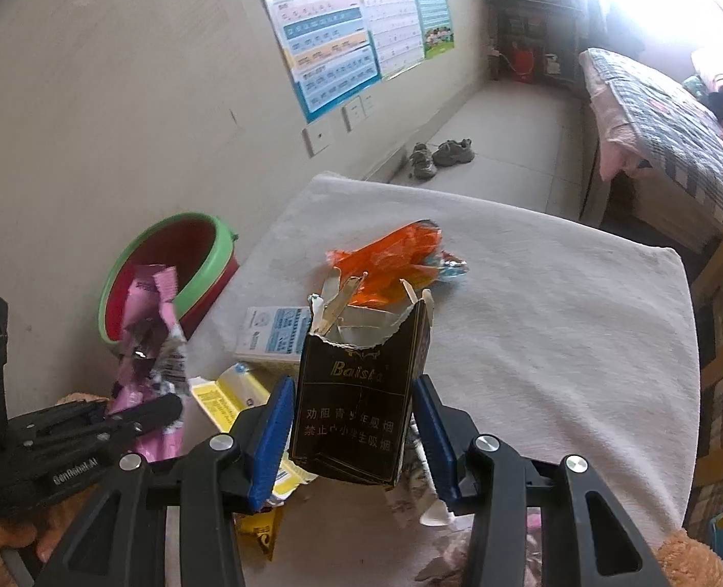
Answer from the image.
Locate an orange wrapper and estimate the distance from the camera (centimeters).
(398, 264), 26.0 centimetres

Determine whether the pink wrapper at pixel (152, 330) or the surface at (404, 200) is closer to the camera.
The pink wrapper at pixel (152, 330)

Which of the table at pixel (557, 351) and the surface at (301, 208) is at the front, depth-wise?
The table at pixel (557, 351)

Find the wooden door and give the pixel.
Not in the image

